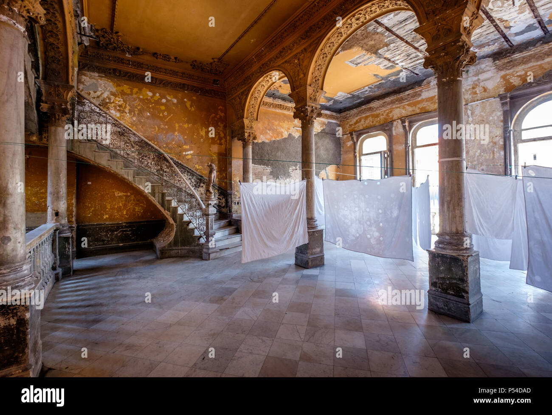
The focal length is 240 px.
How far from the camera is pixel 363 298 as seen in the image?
4.45 meters

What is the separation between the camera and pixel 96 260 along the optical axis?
24.5 ft

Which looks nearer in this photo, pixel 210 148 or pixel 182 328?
pixel 182 328

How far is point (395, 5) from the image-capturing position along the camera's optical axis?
16.0ft

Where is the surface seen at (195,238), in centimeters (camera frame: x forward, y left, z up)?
(773, 258, -100)

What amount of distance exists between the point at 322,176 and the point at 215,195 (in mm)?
5887

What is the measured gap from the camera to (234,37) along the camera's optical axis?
7340 millimetres

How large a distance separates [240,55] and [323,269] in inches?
296

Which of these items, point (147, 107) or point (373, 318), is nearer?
point (373, 318)

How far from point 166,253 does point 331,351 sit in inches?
244

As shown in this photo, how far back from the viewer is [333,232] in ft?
19.4

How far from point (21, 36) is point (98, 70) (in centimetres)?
681

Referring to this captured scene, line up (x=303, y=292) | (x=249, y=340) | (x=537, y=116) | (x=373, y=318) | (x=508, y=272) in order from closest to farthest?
(x=249, y=340)
(x=373, y=318)
(x=303, y=292)
(x=508, y=272)
(x=537, y=116)

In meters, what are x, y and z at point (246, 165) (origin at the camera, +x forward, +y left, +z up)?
(9.21, 1.14, 1.61)

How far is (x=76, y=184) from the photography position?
8.15 m

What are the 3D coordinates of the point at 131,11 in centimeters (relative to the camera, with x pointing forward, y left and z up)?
(624, 373, 506)

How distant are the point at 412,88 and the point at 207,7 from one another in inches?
328

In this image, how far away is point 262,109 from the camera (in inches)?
435

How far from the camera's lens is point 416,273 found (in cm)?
577

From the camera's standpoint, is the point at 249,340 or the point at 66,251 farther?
the point at 66,251

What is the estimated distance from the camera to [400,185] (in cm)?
464

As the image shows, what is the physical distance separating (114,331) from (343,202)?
191 inches

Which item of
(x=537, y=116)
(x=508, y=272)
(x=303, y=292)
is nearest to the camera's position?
(x=303, y=292)
